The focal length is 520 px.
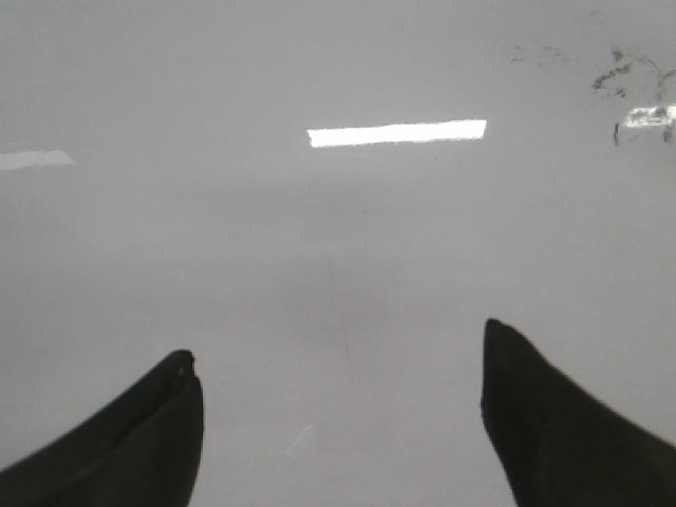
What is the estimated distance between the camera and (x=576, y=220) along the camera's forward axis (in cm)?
33.0

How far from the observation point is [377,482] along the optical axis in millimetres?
356

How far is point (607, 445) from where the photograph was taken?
7.3cm

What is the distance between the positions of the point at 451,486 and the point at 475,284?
0.138m

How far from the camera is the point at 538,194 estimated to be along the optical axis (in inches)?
12.97

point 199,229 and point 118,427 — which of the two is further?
point 199,229

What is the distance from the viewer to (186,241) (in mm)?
343

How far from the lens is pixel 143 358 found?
0.356 m

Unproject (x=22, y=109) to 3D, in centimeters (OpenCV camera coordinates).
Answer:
(-20.1, -8.5, 33.8)

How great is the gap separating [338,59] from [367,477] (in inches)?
10.89

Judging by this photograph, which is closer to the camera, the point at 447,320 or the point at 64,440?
the point at 64,440

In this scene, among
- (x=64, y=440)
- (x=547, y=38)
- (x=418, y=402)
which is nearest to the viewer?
(x=64, y=440)

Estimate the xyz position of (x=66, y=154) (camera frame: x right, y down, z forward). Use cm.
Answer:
(-17.4, -5.6, 34.1)

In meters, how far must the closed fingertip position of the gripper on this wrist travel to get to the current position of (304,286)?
0.227

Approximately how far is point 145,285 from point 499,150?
246 millimetres

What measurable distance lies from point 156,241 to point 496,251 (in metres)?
0.222

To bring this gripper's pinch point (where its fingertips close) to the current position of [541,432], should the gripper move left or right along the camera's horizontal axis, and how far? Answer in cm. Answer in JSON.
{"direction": "right", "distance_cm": 3.2}

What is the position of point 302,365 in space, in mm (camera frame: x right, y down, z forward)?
(-22, 84, 349)

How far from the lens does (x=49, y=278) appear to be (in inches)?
13.94

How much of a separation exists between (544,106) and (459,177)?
0.218 ft

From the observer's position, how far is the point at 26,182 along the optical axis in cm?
34.5

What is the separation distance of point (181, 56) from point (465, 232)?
211 millimetres

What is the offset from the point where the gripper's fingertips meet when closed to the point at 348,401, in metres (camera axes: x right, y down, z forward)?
(0.006, 0.076, 0.233)

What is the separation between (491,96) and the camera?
0.324 metres

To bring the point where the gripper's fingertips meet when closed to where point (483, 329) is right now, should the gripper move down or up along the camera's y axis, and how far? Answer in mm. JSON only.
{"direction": "down", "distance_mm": 25}

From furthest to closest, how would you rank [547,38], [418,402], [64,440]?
[418,402]
[547,38]
[64,440]
